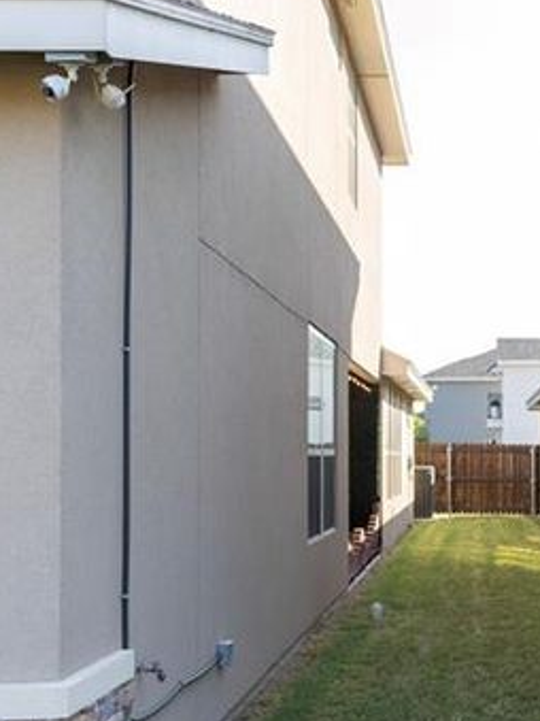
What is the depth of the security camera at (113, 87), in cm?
498.8
